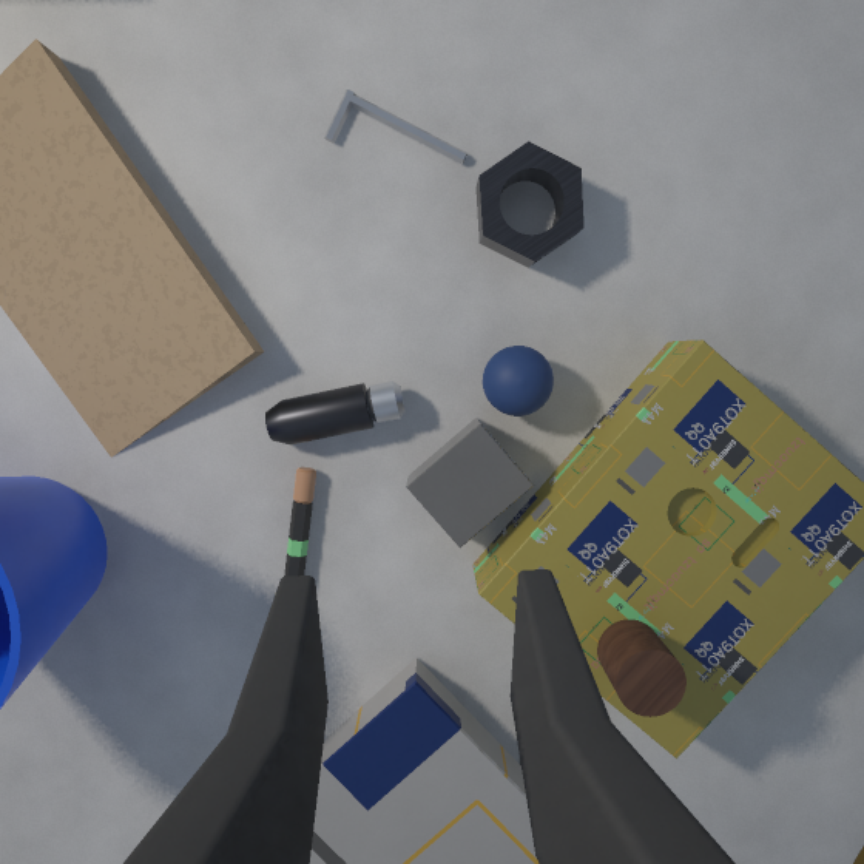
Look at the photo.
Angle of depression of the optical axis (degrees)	84
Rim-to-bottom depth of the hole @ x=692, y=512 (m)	0.005
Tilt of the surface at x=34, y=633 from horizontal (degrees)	81
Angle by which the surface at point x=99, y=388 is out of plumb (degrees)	78
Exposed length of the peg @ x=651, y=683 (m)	0.029
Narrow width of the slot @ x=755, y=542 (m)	0.007
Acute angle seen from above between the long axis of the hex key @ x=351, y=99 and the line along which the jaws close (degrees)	28
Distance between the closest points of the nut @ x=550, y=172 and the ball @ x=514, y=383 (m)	0.032
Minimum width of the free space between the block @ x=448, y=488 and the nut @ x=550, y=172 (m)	0.065
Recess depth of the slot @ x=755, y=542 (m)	0.004
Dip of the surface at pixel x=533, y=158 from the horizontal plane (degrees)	0
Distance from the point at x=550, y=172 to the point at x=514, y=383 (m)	0.080
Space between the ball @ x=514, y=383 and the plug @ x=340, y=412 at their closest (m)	0.032
